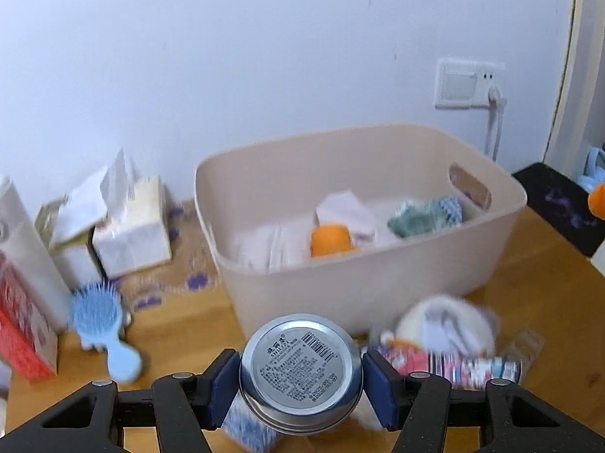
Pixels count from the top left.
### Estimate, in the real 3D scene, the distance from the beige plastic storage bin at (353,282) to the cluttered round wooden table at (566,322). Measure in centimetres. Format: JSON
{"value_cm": 27.0}

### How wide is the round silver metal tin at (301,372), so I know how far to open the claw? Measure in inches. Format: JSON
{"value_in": 1.7}

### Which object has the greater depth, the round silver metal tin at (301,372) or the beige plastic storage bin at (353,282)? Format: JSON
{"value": "beige plastic storage bin"}

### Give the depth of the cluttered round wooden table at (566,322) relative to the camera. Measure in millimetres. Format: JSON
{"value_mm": 329}

